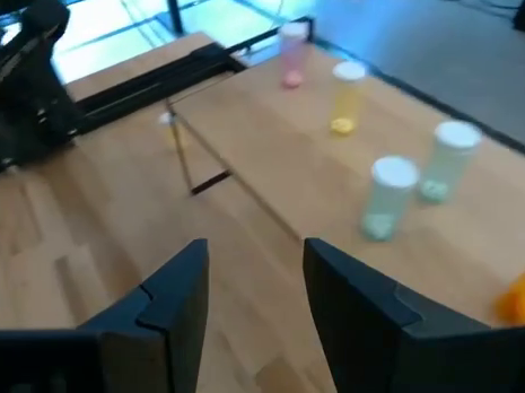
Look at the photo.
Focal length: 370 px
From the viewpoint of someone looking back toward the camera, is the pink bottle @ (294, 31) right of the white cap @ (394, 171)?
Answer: yes
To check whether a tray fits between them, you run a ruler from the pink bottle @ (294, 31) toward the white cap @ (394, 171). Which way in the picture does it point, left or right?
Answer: right
